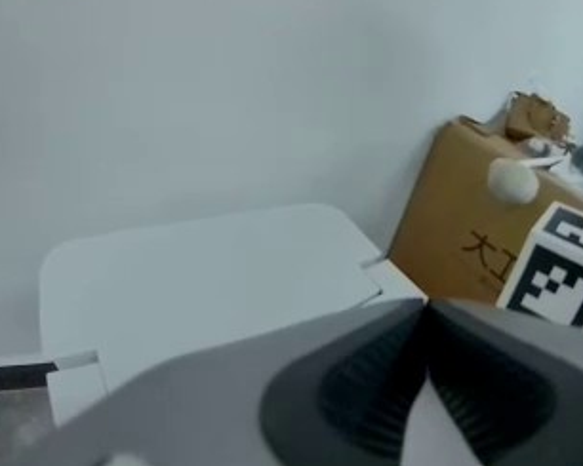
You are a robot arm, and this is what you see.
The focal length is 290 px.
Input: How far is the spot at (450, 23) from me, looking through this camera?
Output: 44.5 centimetres, roughly.
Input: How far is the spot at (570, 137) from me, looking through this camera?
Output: 59.3 centimetres, roughly.
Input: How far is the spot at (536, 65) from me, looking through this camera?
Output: 63.5 centimetres, roughly.
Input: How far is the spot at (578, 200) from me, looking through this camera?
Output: 36.1 centimetres, roughly.
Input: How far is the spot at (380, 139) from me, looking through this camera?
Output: 60.1 centimetres, roughly.
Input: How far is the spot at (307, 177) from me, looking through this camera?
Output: 59.3 centimetres, roughly.
